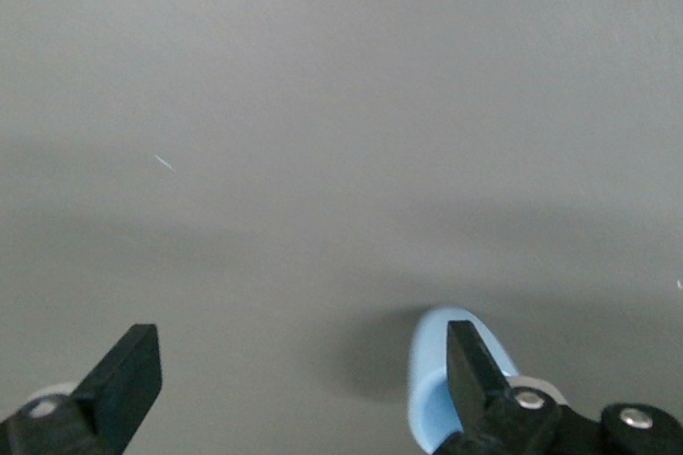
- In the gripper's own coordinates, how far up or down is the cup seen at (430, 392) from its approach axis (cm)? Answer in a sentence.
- I'd say 10.6 centimeters down.
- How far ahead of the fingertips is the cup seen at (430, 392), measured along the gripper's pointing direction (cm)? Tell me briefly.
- Estimated 16.4 centimeters.
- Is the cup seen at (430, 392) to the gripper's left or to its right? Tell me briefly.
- Right for the cup seen at (430, 392).
